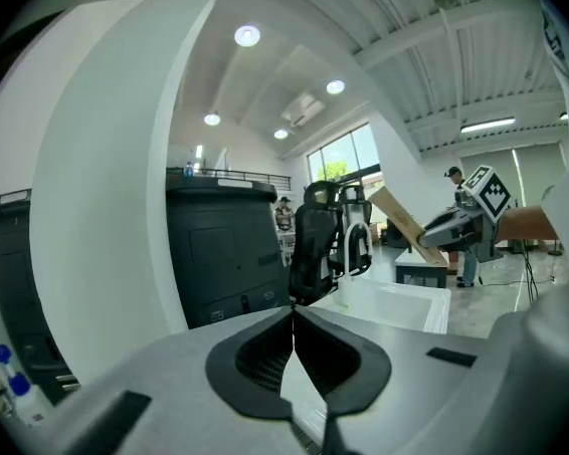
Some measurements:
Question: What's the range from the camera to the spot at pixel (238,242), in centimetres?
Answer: About 56 cm from the camera.

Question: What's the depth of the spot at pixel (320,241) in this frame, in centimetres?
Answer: 106 cm from the camera.

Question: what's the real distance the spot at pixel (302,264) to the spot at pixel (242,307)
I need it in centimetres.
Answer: Roughly 56 cm.

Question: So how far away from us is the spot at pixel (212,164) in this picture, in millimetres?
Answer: About 5595 mm.

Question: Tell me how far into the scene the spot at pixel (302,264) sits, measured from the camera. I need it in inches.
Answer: Its depth is about 40 in.

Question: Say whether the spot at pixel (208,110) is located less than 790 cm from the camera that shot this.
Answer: Yep

